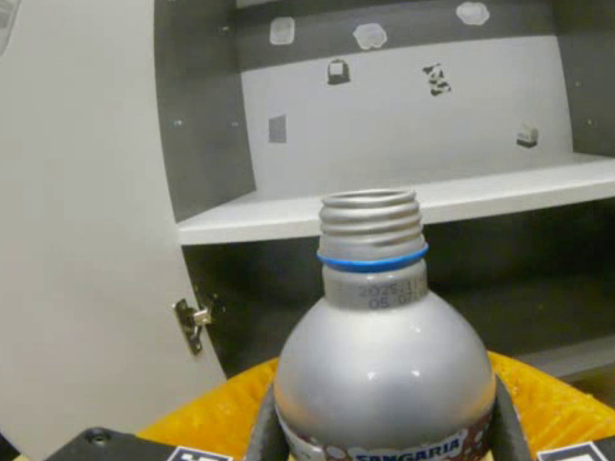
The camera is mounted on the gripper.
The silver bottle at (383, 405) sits 7.9 cm from the camera.
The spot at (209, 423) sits 10.5 cm from the camera.
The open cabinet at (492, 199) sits 27.4 cm from the camera.
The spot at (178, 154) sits 38.8 cm from the camera.
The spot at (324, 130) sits 56.3 cm from the camera.
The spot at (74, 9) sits 20.9 cm from the camera.
